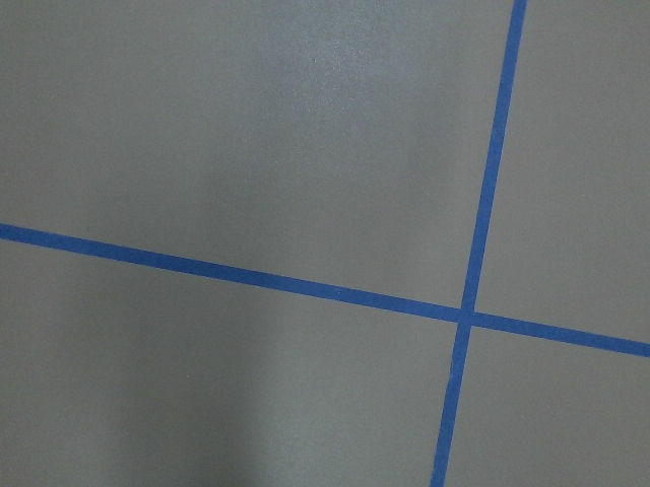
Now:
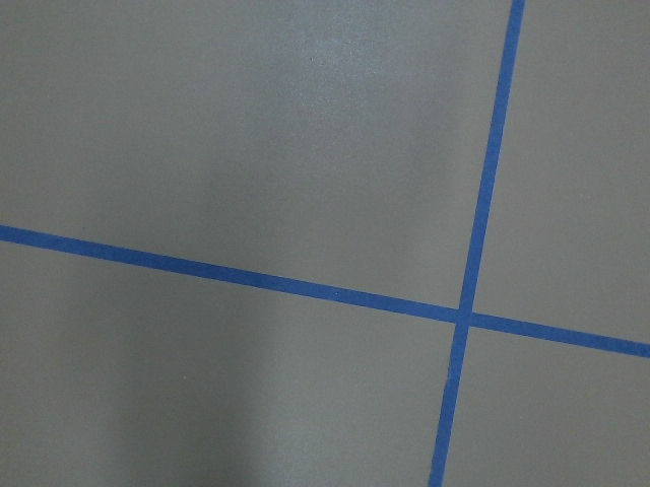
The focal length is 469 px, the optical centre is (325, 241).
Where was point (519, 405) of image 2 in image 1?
[521, 404]
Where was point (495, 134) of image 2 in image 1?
[497, 134]
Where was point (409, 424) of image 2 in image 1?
[412, 423]
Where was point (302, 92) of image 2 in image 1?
[305, 93]
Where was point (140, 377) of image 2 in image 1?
[144, 376]
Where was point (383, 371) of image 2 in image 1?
[385, 371]
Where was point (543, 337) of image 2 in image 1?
[545, 336]
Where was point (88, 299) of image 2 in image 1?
[92, 299]
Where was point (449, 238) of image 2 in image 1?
[451, 238]
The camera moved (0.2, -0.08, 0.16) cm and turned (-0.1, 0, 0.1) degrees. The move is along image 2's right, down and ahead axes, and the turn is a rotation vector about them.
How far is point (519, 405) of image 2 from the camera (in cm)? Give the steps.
Same point in image 1: (521, 404)
Lens distortion: small
Corrected for the turn = (521, 404) rotated by (0.1, 0, -0.1) degrees = (521, 403)
Disparity in x = 521 - 519 = 2 px, too small to triangulate
Depth ≈ 33.8 cm
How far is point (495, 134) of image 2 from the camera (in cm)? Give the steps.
Same point in image 1: (497, 134)
Lens distortion: small
Corrected for the turn = (497, 134) rotated by (0.1, 0, -0.1) degrees = (497, 133)
Disparity in x = 497 - 495 = 2 px, too small to triangulate
Depth ≈ 34.0 cm
